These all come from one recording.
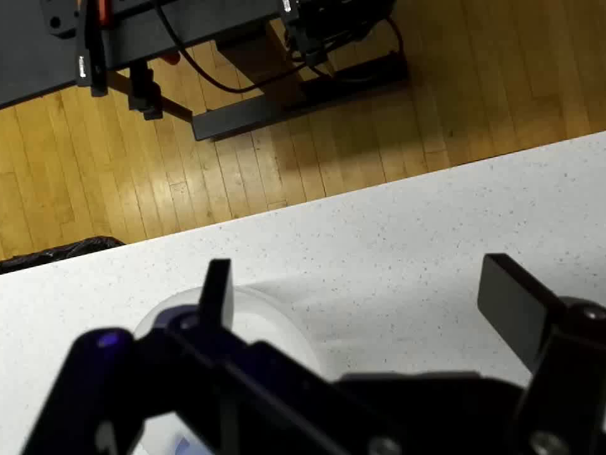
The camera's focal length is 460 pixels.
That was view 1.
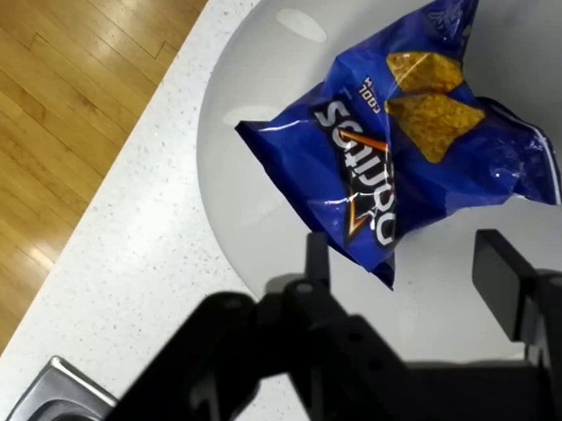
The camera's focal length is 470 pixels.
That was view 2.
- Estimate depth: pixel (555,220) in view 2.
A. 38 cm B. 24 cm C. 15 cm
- B. 24 cm
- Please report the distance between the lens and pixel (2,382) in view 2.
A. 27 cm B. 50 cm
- B. 50 cm
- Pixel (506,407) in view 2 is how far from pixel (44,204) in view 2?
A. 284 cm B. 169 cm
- B. 169 cm
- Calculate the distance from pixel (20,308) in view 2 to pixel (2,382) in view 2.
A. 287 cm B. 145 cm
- B. 145 cm
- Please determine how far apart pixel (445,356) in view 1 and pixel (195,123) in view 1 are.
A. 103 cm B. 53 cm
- A. 103 cm
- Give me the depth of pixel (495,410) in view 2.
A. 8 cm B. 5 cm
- A. 8 cm
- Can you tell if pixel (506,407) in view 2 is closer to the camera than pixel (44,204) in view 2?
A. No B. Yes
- B. Yes
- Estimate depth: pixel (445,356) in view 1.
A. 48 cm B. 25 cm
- A. 48 cm
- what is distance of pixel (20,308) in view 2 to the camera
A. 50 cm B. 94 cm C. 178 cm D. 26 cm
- C. 178 cm
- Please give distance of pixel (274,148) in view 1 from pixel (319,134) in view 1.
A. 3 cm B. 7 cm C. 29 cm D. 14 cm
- D. 14 cm
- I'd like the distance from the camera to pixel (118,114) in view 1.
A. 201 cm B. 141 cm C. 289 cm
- B. 141 cm
